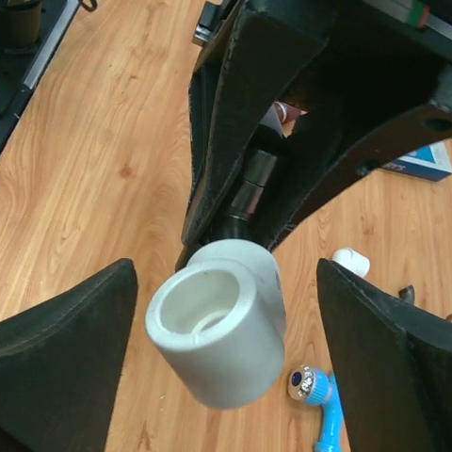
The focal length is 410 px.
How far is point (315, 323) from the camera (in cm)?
48.1
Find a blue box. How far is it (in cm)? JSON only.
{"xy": [424, 164], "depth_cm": 65.3}
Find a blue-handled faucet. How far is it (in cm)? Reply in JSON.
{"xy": [310, 385], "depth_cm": 40.7}
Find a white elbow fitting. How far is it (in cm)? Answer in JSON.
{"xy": [218, 360], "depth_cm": 11.0}
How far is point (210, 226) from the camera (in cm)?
17.8
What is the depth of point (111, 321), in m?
0.121
